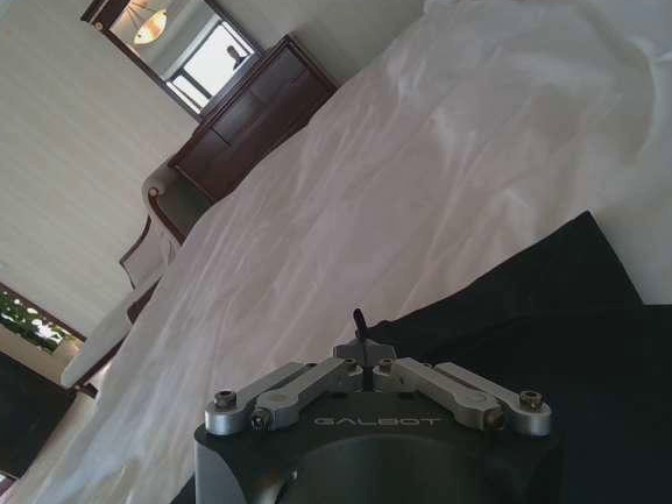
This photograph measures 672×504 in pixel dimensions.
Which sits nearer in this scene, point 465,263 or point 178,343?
point 465,263

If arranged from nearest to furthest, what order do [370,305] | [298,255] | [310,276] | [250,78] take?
[370,305] < [310,276] < [298,255] < [250,78]

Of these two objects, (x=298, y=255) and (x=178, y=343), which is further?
(x=178, y=343)

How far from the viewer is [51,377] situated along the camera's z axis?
4.480m

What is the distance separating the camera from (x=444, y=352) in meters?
0.291

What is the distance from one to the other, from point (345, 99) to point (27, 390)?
4540 millimetres

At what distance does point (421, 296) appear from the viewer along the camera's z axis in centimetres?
37.8

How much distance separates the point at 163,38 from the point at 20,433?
3.561 meters

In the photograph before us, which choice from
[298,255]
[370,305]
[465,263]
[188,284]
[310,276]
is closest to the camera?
[465,263]

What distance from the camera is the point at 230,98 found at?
2824mm

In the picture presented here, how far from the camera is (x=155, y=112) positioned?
10.790 feet

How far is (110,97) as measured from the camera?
323.0cm

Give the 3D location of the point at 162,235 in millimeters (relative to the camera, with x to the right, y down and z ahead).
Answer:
(-1177, -112, 3106)

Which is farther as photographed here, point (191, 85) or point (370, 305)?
point (191, 85)

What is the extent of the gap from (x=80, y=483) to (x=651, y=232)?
80.7 cm

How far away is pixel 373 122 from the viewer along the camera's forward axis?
32.10 inches

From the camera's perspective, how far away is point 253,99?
9.294 ft

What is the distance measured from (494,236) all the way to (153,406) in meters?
0.566

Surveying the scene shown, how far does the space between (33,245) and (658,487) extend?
4.411 meters

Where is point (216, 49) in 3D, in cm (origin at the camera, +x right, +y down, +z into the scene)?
(-81.9, -138.9, 310.3)

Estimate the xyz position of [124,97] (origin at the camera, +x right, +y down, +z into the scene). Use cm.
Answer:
(-150.9, -110.7, 323.7)

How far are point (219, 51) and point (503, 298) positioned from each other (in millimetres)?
3272

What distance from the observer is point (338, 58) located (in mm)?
3160
